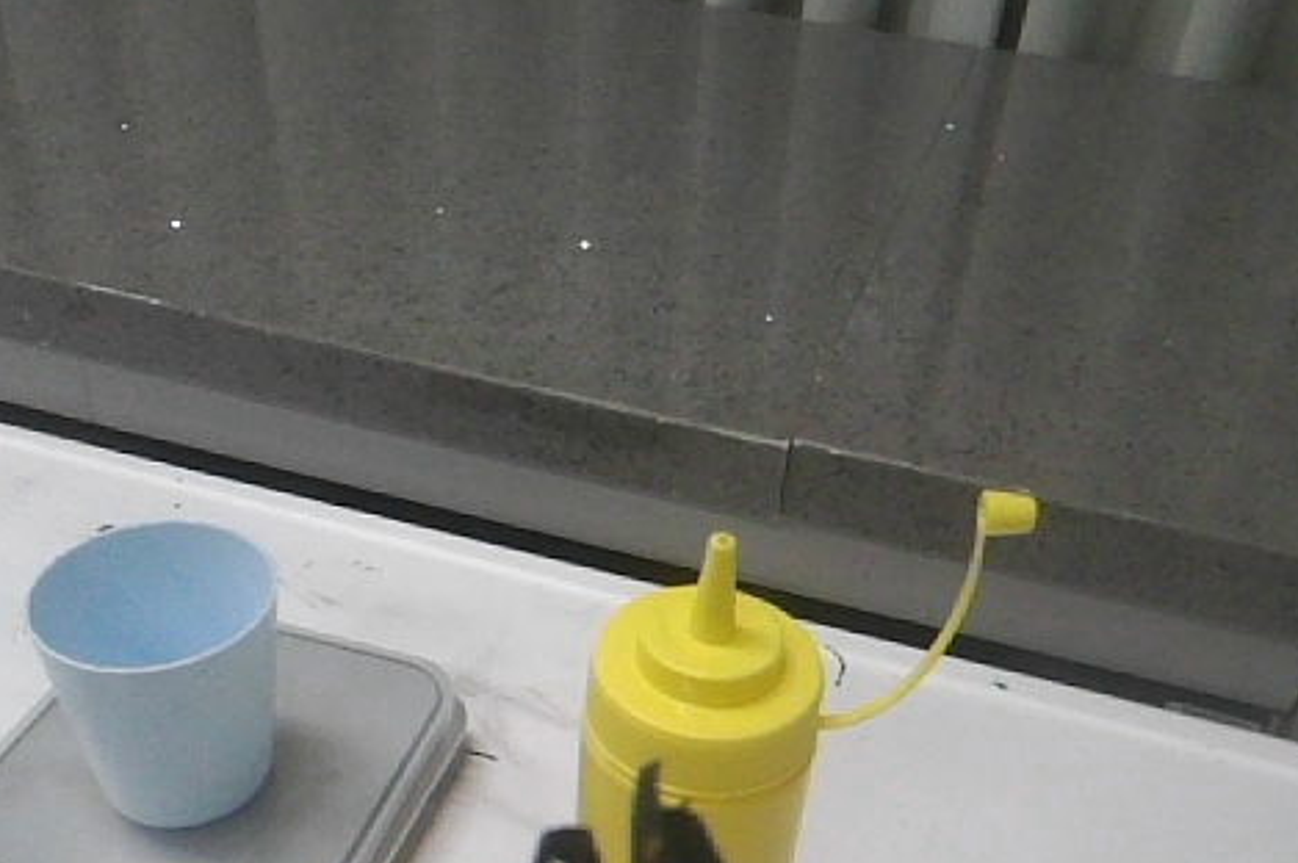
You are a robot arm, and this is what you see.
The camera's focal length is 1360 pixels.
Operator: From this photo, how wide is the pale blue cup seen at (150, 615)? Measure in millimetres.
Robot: 67 millimetres.
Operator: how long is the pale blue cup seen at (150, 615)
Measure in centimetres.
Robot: 9.8 centimetres.
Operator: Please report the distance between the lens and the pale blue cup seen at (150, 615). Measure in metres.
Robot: 0.452 metres.
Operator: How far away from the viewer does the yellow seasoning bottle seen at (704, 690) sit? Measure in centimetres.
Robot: 34.3 centimetres.
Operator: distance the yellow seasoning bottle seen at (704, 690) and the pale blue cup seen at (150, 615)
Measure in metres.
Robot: 0.207 metres.
